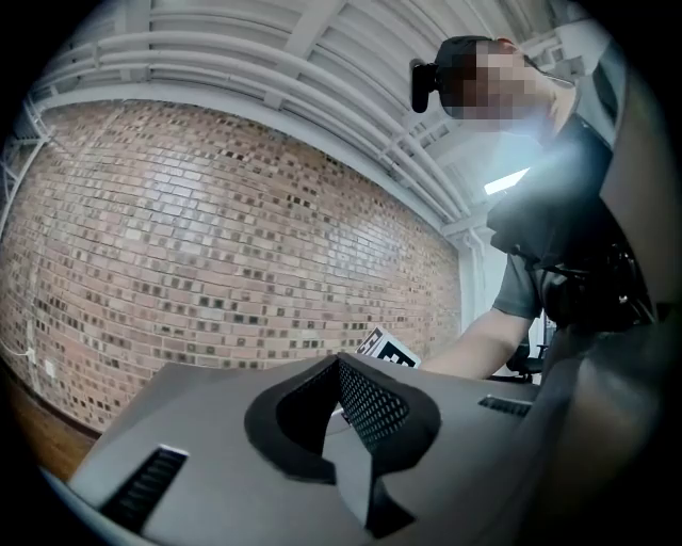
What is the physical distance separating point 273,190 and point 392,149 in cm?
133.5

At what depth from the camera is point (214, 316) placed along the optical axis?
0.677 meters

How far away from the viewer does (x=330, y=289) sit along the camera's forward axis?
108.7 cm

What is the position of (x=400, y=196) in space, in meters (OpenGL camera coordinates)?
(0.759, 0.933, -1.917)

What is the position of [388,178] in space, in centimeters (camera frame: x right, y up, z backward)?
(60.0, 115.4, -186.2)

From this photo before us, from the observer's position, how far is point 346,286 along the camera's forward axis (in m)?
1.165

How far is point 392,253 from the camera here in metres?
1.602

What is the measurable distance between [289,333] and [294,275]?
1.130 ft

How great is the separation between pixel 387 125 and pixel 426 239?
1621mm

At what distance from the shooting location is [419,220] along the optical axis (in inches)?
88.58

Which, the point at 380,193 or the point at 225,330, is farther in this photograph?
the point at 380,193

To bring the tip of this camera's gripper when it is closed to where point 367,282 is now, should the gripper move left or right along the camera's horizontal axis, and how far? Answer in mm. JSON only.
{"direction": "right", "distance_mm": 200}

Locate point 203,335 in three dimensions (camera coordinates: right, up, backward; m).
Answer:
(-0.688, -0.332, -0.620)

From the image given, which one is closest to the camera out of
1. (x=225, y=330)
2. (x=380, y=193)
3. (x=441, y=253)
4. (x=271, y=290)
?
(x=225, y=330)

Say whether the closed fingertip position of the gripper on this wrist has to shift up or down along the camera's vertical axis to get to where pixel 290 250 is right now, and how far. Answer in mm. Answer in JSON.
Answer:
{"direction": "up", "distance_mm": 172}

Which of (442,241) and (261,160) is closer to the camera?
(261,160)

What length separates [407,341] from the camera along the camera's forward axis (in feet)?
4.753

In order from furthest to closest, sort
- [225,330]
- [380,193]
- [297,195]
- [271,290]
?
1. [380,193]
2. [297,195]
3. [271,290]
4. [225,330]

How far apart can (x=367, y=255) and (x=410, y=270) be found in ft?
2.313

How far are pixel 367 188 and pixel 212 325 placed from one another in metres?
1.767

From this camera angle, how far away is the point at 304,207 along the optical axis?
1121 millimetres

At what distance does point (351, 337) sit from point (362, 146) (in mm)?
1906

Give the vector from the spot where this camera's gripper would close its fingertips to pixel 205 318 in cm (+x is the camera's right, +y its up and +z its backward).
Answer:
(-69.2, -19.6, -53.7)

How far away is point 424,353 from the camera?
1585mm

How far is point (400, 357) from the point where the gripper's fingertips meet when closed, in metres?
0.127

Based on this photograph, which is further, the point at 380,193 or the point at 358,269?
the point at 380,193

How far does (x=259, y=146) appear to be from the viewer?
3.354ft
